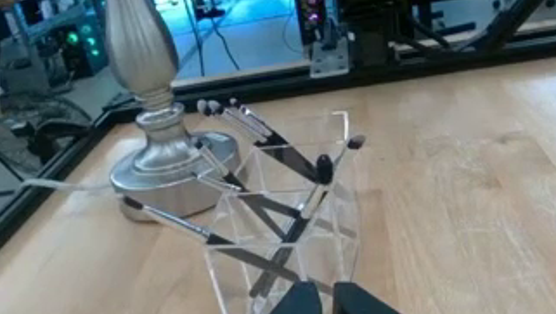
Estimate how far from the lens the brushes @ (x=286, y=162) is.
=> 389 millimetres
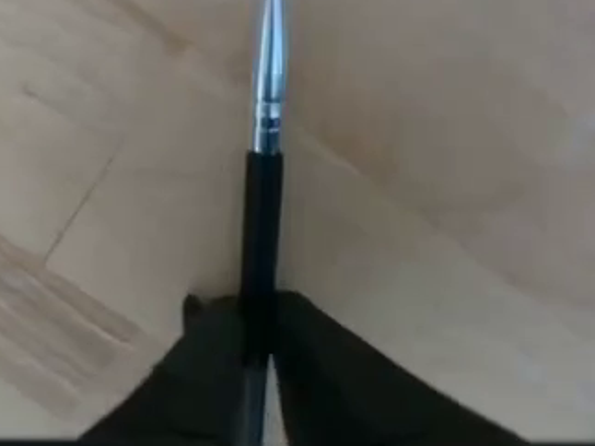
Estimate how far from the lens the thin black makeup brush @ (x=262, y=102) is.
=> 94 millimetres
